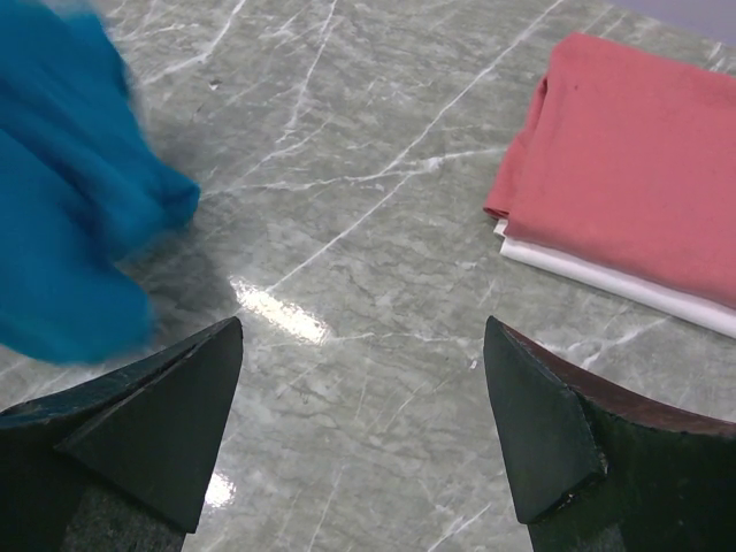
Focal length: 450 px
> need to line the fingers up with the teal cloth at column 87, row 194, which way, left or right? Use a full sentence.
Relative to the end effector, the teal cloth at column 87, row 194 falls on the left.
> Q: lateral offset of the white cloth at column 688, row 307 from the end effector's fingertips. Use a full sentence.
Compared with the fingertips, the white cloth at column 688, row 307 sits off to the side by 0.250 m right.
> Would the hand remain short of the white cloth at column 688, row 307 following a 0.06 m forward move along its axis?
yes
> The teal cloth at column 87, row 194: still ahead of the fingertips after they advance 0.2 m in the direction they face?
no
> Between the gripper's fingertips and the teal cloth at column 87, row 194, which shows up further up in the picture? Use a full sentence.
In the picture, the teal cloth at column 87, row 194 appears further up.
